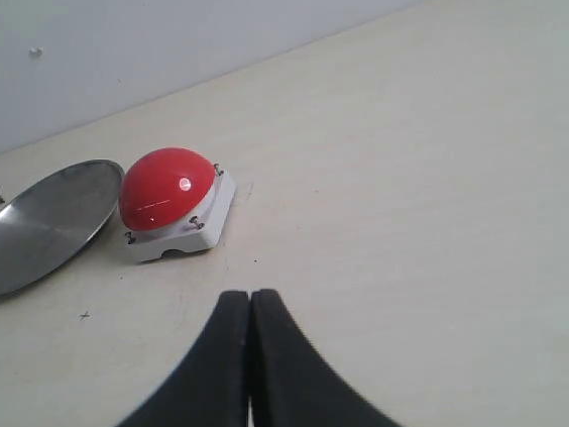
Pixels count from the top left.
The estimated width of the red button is 0.088 m.
